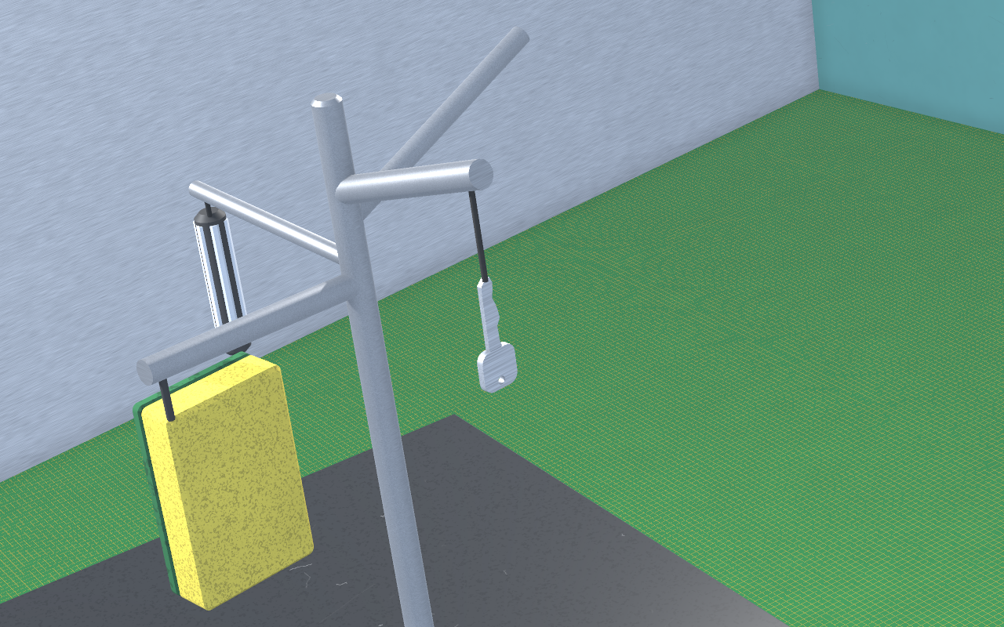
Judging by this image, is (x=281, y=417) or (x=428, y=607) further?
(x=428, y=607)

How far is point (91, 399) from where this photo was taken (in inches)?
146.61

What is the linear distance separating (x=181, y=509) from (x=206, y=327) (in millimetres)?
2726

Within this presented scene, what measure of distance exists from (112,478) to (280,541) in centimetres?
250.2

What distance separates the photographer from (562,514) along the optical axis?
5.298ft

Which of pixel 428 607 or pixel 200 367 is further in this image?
pixel 200 367

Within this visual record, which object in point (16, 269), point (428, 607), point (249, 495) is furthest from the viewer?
point (16, 269)

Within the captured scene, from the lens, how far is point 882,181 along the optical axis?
4200 millimetres

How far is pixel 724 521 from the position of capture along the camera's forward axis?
328.1 centimetres

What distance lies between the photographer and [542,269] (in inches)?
160.14

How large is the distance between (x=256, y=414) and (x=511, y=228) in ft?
10.07

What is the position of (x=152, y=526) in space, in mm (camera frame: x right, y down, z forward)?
(-482, 294, 3476)

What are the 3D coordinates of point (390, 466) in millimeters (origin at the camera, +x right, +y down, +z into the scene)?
(-53, 73, 1194)

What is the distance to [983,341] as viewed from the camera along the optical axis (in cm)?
363.6

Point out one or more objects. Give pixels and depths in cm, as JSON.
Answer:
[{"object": "key", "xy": [496, 351], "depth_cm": 109.9}]

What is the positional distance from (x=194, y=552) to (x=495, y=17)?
9.799 ft

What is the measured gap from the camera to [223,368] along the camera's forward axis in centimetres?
114.2

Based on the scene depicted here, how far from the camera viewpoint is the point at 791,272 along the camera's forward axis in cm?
393.1
